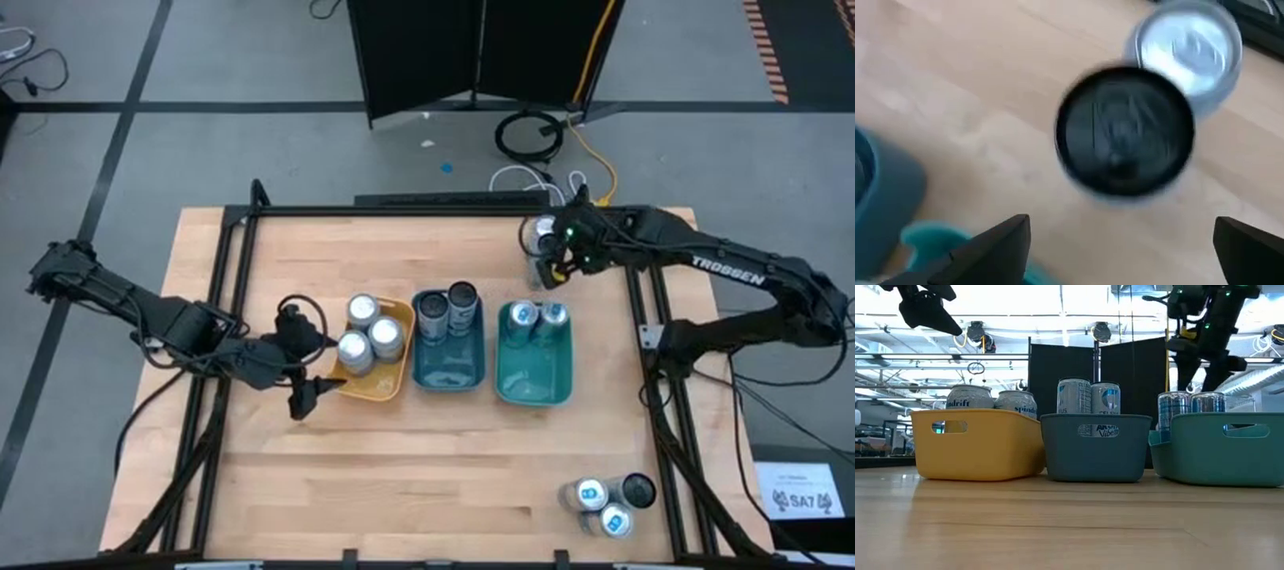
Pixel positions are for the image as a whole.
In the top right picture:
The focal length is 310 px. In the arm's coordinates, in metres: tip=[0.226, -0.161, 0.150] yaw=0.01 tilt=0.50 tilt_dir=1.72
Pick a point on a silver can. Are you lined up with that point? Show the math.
Silver can: pixel (1187, 46)
Spot straight below the gripper: (1120, 217)
Error right in the picture ≈ 0.035 m
Error up in the picture ≈ 0.088 m
Picture right, in the arm's axes = (cos(yaw), sin(yaw)) = (cos(0.01), sin(0.01)) = (1.000, 0.010)
Picture up, in the arm's axes = (-sin(yaw), cos(yaw)) = (-0.010, 1.000)
Move = error right × picture right + error up × picture up = 0.035 × (1.000, 0.010) + 0.088 × (-0.010, 1.000) = (0.034, 0.088) m
New position = tip + move = (0.226, -0.161) + (0.034, 0.088) = (0.260, -0.073) m
Distance to move = √(0.034² + 0.088²) = 0.094 m
Lined up (within 0.02 m)? 0.094 ≥ 0.02, so no
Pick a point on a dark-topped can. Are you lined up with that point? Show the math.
Dark-topped can: pixel (1124, 131)
Spot straight below the gripper: (1120, 217)
Error right in the picture ≈ 0.000 m
Error up in the picture ≈ 0.036 m
Picture right, in the arm's axes = (cos(yaw), sin(yaw)) = (cos(0.01), sin(0.01)) = (1.000, 0.010)
Picture up, in the arm's axes = (-sin(yaw), cos(yaw)) = (-0.010, 1.000)
Move = error right × picture right + error up × picture up = 0.000 × (1.000, 0.010) + 0.036 × (-0.010, 1.000) = (0.000, 0.036) m
New position = tip + move = (0.226, -0.161) + (0.000, 0.036) = (0.226, -0.125) m
Distance to move = √(0.000² + 0.036²) = 0.036 m
Lined up (within 0.02 m)? 0.036 ≥ 0.02, so no
